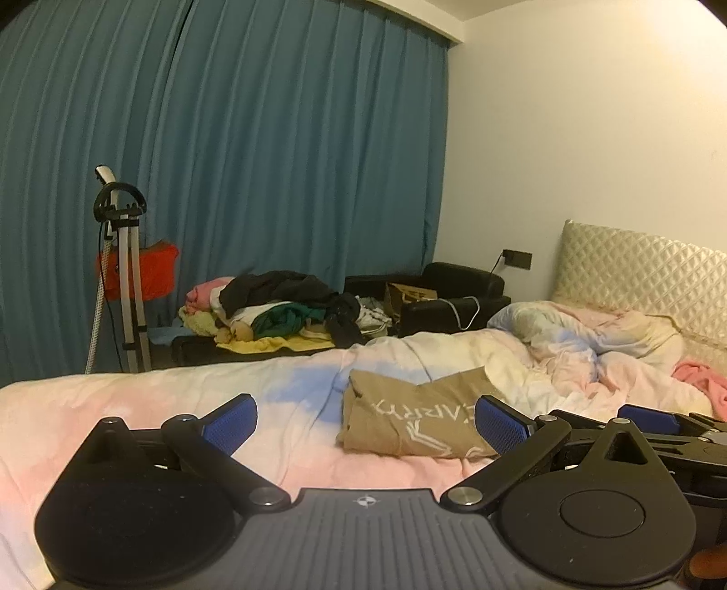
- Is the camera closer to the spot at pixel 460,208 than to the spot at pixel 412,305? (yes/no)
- no
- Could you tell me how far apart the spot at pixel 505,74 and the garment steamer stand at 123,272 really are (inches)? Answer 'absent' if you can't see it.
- 82.9 inches
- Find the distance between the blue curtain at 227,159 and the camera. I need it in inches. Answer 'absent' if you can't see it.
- 55.9 inches
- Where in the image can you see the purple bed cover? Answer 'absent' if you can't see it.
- absent
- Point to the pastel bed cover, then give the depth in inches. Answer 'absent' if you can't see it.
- 136,409, 16.9 inches
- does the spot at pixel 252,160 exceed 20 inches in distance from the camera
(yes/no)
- yes
